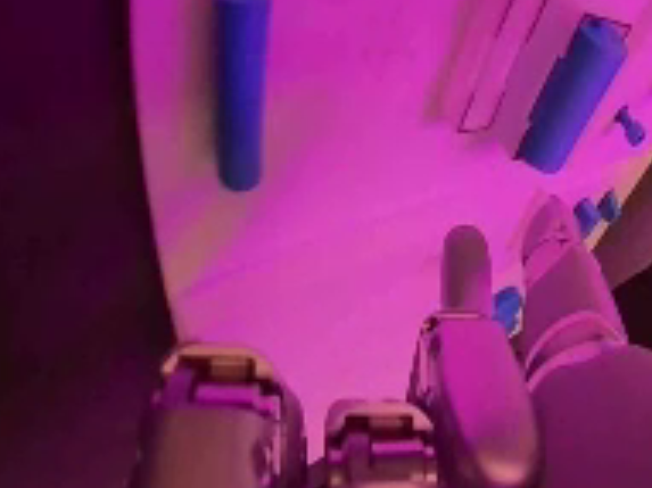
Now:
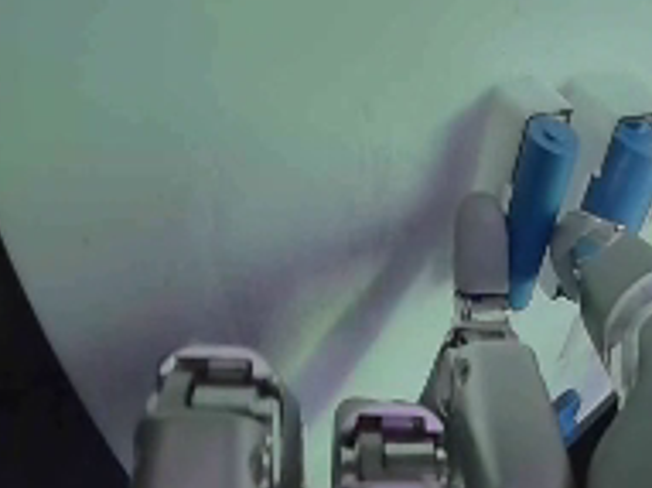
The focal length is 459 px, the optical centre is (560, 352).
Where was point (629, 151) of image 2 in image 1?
[589, 42]
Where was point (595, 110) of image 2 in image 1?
[566, 1]
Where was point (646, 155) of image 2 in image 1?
[603, 49]
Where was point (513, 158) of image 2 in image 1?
[496, 23]
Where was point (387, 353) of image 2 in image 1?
[372, 164]
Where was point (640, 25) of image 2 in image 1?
out of view
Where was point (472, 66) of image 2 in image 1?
out of view
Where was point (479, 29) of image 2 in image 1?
out of view
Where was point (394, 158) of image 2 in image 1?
out of view
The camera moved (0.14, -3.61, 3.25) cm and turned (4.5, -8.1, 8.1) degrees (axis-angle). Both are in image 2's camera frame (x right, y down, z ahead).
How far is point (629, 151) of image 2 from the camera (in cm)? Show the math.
Same point in image 1: (589, 42)
Lens distortion: too large to triangulate
Depth ≈ 13.4 cm
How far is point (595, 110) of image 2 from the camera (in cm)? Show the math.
Same point in image 1: (566, 1)
Lens distortion: too large to triangulate
Depth ≈ 12.8 cm
